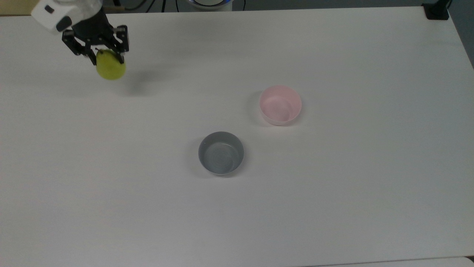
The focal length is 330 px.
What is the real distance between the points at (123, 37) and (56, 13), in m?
0.153
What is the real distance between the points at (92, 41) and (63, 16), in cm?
13.2
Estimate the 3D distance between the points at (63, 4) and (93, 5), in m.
0.050
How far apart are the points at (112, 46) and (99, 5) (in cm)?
12.0
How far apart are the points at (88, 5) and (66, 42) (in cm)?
15.2
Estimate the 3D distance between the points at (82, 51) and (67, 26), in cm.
15.0
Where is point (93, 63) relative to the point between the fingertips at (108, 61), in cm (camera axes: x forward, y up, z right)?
-1.6, -0.9, -3.0
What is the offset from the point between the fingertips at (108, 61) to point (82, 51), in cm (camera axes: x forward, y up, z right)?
-5.1, 1.1, -3.9
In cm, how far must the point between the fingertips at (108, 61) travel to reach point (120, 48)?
6.6
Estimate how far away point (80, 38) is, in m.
0.721
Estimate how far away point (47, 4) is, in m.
0.607
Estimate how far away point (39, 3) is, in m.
0.611
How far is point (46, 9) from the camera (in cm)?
60.6
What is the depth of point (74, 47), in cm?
74.4
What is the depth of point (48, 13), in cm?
60.3
